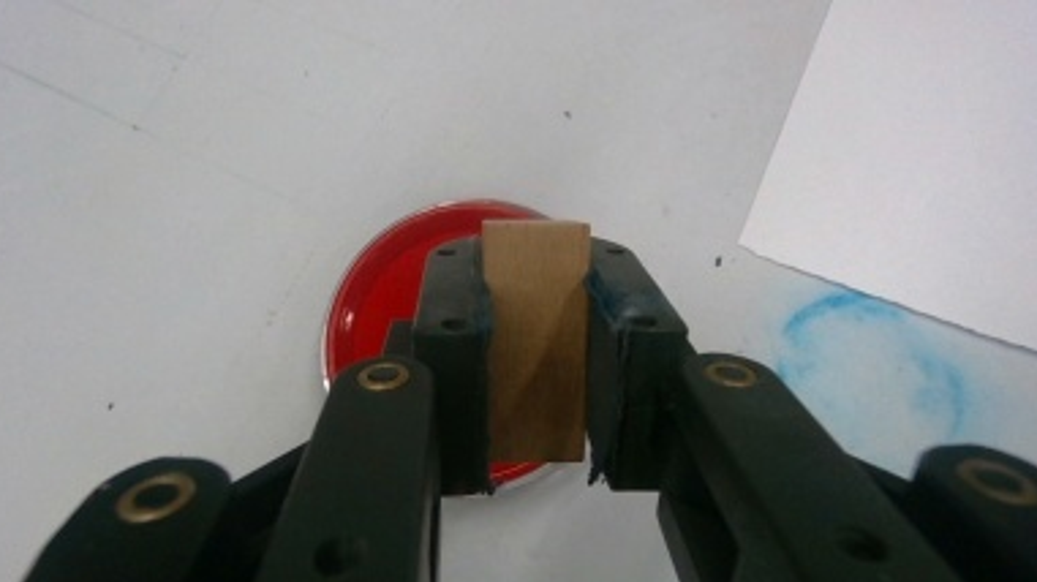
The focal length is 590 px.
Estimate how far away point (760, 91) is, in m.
0.175
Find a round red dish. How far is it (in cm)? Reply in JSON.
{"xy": [376, 295], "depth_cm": 16.1}
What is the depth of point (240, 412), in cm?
17.3
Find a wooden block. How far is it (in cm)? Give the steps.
Position in the image: (537, 251)
Edge pixels: (536, 221), (536, 460)
Span in pixels = 460 - 221 = 239 px
Physical span ≈ 4.0 cm
Depth = focal length * physical span / span in pixels = 590 * 4.0 / 239 = 9.9 cm
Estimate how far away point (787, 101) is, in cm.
17.3
